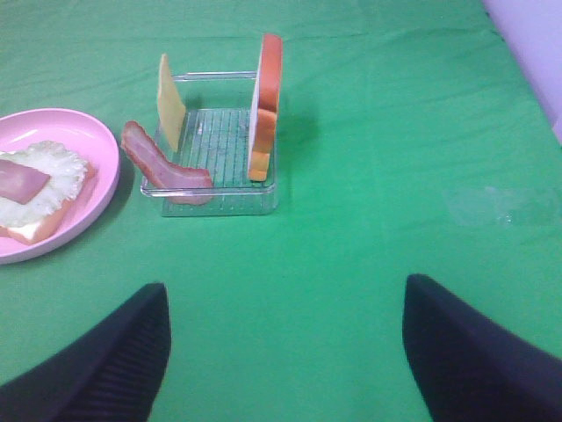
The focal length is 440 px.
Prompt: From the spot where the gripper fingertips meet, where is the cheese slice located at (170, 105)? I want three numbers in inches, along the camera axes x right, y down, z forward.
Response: (-5.1, -5.4, 15.7)

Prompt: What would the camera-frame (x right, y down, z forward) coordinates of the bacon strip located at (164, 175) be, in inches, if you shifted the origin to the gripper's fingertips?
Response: (-4.7, -2.0, 13.0)

